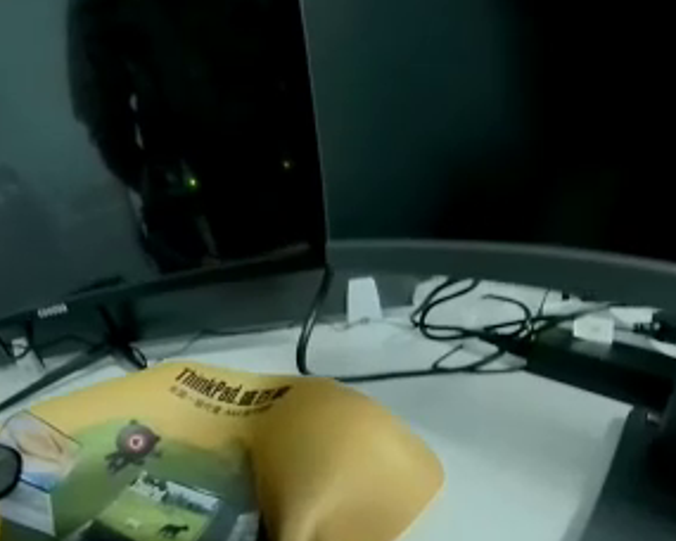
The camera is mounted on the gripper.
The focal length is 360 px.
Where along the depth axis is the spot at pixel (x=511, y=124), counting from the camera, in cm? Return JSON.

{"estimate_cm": 13.1}

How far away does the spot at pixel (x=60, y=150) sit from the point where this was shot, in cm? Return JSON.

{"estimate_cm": 27.7}

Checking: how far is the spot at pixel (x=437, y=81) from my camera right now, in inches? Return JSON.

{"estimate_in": 5.9}

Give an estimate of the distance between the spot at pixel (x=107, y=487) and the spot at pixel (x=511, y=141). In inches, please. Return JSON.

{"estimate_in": 9.0}

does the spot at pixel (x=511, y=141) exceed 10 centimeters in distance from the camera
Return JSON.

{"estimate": true}

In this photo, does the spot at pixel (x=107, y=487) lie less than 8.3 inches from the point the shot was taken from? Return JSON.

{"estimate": true}

